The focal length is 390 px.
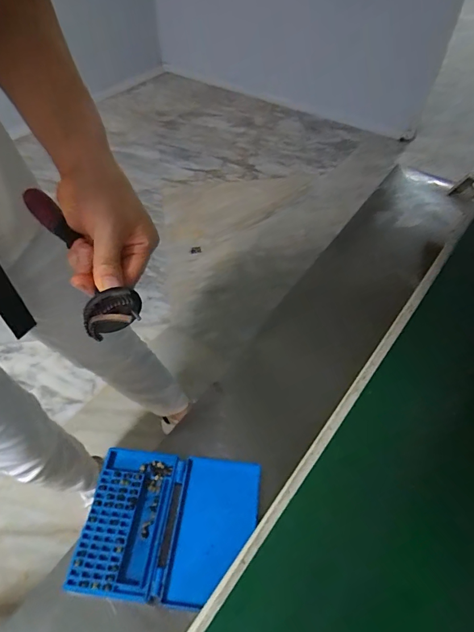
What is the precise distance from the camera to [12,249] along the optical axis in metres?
0.50

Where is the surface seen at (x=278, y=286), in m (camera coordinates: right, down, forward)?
(0.167, -0.121, 1.590)

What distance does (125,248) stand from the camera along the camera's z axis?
0.33m

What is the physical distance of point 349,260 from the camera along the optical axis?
0.49 meters

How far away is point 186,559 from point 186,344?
1.07 metres

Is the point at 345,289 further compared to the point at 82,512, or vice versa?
the point at 82,512

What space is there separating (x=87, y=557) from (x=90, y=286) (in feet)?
0.65

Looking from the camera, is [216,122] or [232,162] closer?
[232,162]

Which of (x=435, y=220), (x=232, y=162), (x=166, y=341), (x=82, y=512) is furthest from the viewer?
(x=232, y=162)

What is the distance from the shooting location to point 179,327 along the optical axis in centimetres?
137.1

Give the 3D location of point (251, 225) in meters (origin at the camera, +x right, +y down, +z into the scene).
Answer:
(0.065, -0.404, 1.761)

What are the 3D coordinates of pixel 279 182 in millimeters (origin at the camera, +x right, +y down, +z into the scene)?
(203, -640, 1888)

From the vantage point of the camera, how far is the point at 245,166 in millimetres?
1890

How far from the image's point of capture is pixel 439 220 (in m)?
0.53

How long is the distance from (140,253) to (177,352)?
3.394 ft

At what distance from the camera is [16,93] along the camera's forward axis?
1.099 ft

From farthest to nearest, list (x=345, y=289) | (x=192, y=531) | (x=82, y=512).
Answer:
1. (x=82, y=512)
2. (x=345, y=289)
3. (x=192, y=531)

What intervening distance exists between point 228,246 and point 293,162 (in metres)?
0.63

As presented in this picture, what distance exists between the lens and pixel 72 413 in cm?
111.4

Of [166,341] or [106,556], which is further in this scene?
[166,341]

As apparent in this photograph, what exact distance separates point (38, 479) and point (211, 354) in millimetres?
690

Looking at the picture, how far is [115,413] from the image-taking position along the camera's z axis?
1.13m

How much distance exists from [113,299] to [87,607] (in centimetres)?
21.5
